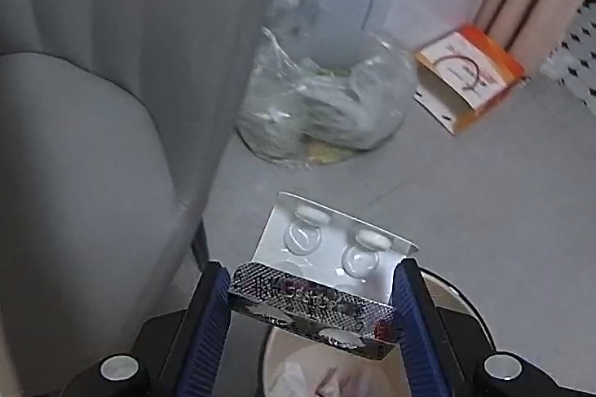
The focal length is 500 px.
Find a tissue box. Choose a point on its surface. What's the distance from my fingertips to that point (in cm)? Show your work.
Where the fingertips would meet: pixel (306, 278), depth ~ 13.1 cm
Tissue box: pixel (464, 72), depth ~ 117.1 cm
Ahead = object depth - fingertip depth = 117.1 - 13.1 = 104.0 cm
Right of the fingertips ~ 38.1 cm
Down from the fingertips ~ -21.8 cm
Straight-line distance = sqrt(ahead**2 + right**2 + down**2) = sqrt(104.0**2 + 38.1**2 + (-21.8)**2) = 112.9 cm
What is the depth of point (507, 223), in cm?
106.7
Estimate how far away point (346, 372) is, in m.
0.637
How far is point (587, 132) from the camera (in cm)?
130.8
